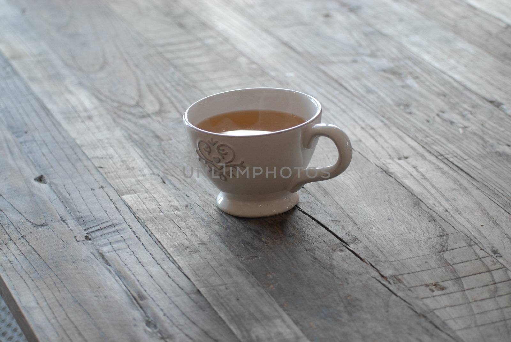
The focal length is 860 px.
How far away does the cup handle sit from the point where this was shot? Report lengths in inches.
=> 24.5
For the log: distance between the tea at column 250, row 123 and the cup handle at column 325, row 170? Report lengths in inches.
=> 2.8
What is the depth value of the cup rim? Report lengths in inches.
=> 23.2
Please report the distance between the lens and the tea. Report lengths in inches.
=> 25.5
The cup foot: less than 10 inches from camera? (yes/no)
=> no
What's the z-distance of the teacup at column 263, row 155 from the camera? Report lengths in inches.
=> 23.5
